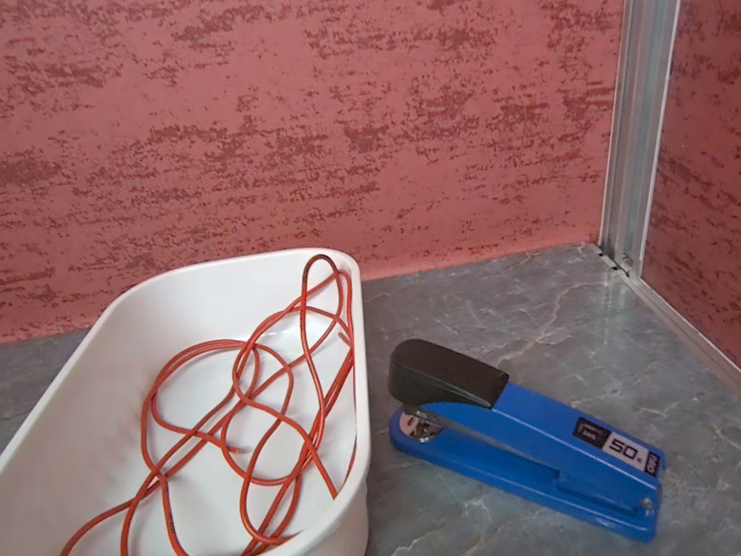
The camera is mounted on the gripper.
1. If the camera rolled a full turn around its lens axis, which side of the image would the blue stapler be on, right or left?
right
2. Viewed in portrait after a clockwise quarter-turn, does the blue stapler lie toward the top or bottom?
bottom
